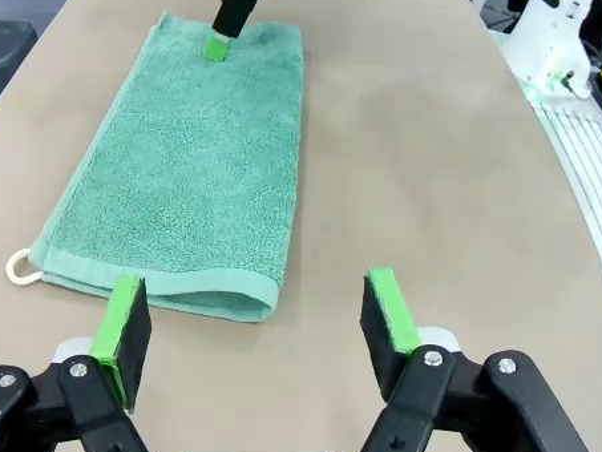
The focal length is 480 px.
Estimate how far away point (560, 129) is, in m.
0.750
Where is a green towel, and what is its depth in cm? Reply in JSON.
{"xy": [178, 198], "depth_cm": 37.2}
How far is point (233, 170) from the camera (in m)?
0.399
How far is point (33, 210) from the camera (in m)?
0.349
